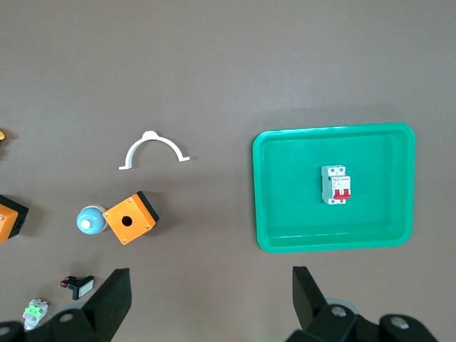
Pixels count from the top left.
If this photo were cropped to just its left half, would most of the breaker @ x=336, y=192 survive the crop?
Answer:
No
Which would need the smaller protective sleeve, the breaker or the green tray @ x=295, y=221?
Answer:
The breaker
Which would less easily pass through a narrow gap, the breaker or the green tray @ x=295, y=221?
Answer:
The green tray
